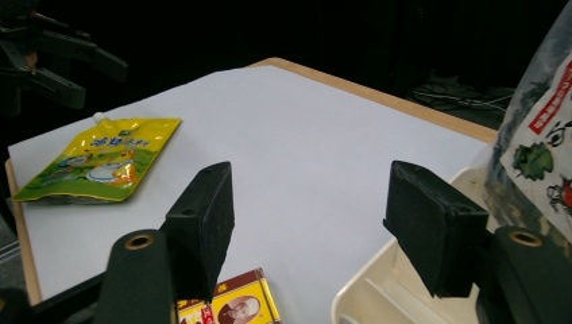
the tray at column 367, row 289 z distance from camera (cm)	20.4
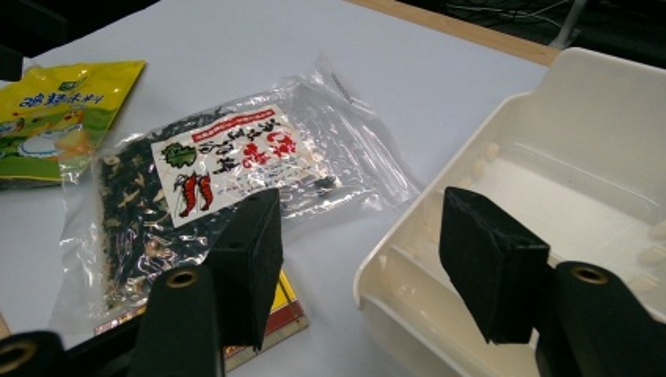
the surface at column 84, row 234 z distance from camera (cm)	27.5
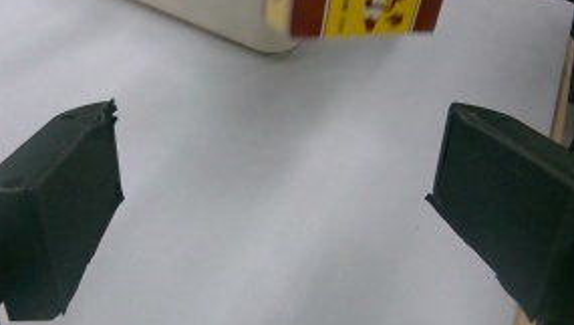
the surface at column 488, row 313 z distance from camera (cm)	19.3
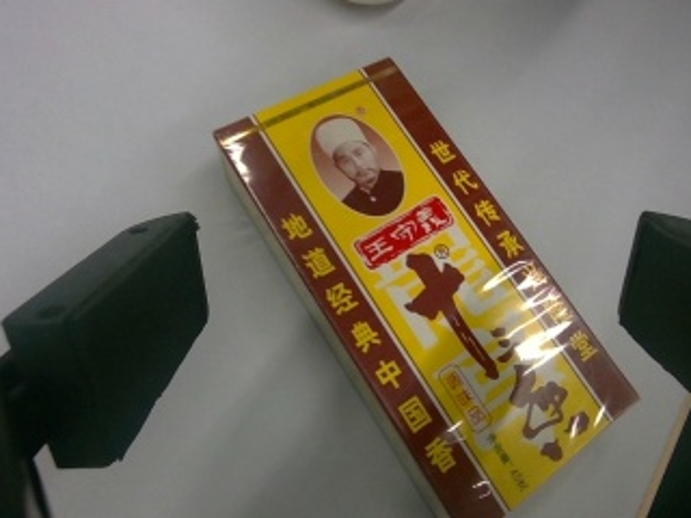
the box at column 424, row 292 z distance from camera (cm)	11.8
